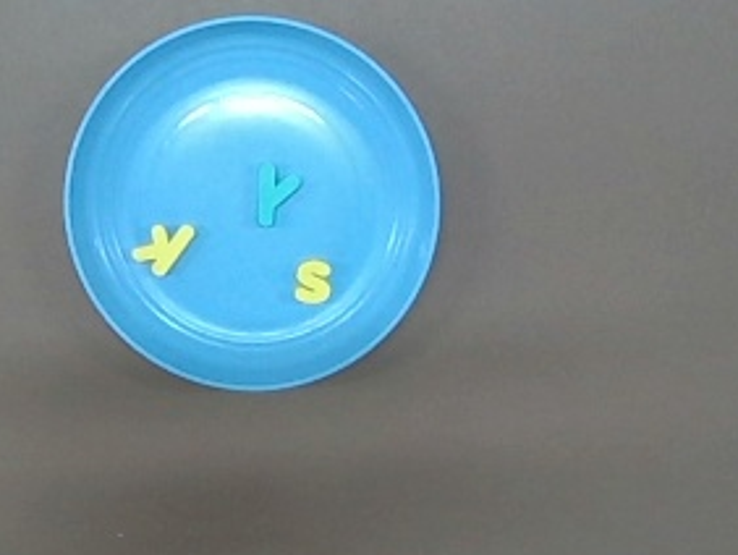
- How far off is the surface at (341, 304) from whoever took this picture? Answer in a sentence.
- The z-distance from the camera to the surface at (341, 304) is 0.56 m.
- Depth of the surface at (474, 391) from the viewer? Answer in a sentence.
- The surface at (474, 391) sits 0.59 m from the camera.
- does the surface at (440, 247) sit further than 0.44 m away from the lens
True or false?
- True
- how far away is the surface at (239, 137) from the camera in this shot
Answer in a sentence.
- The distance between the camera and the surface at (239, 137) comes out to 0.55 m.
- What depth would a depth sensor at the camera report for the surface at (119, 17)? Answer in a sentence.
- Along the camera's viewing axis, the surface at (119, 17) is 0.54 m out.
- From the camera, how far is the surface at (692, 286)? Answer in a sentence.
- By my estimate, the surface at (692, 286) is 0.59 m from the camera.
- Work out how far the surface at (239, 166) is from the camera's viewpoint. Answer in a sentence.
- The surface at (239, 166) has a depth from the camera of 0.55 m.
